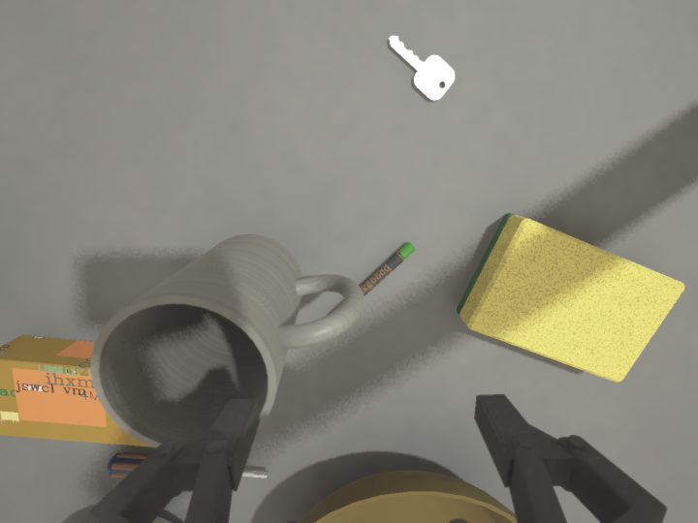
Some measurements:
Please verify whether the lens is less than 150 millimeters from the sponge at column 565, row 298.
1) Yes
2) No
2
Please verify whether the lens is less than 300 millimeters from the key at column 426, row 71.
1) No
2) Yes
2
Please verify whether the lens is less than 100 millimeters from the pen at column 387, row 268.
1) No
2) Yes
1
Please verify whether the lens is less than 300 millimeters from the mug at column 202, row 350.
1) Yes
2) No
1
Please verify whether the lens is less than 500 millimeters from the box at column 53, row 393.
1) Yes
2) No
1
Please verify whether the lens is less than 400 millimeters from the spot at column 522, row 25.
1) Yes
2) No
1
